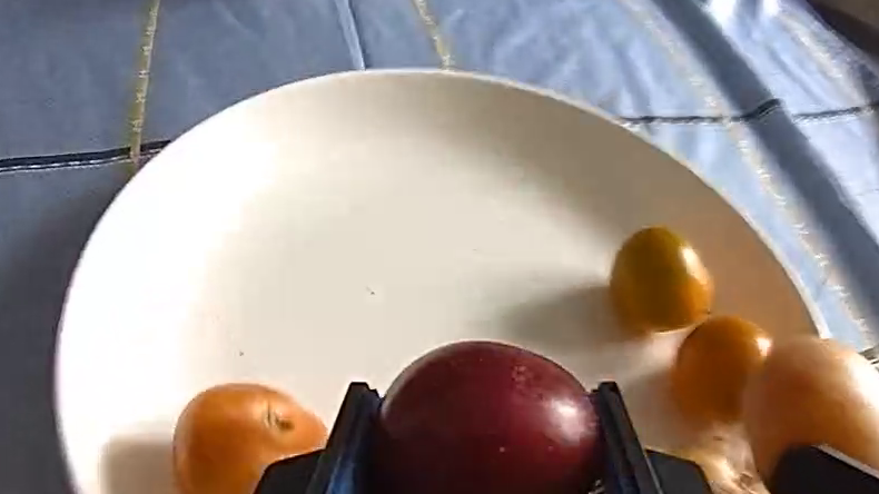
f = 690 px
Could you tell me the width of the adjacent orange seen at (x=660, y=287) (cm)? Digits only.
3.5

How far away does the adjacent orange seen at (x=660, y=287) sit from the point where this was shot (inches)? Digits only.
9.1

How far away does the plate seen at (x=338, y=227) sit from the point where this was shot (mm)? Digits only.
252

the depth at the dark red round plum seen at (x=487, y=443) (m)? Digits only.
0.098

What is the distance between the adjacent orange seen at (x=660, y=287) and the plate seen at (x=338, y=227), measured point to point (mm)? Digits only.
118

